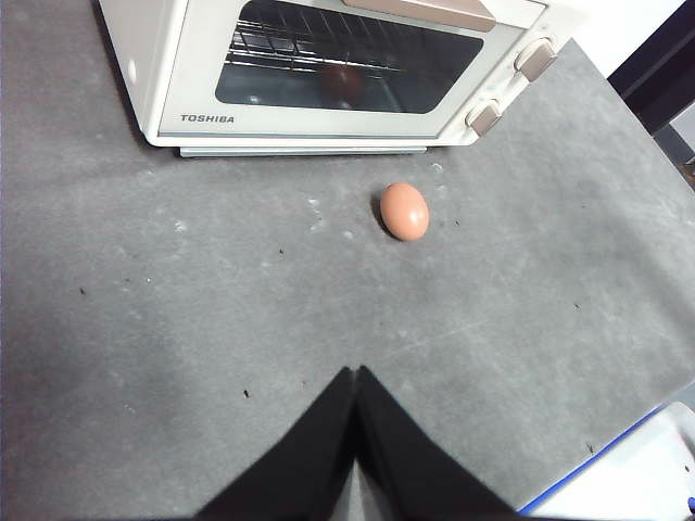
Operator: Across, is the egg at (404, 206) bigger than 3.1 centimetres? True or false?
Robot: True
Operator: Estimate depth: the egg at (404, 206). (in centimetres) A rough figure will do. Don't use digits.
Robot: Forty-seven centimetres
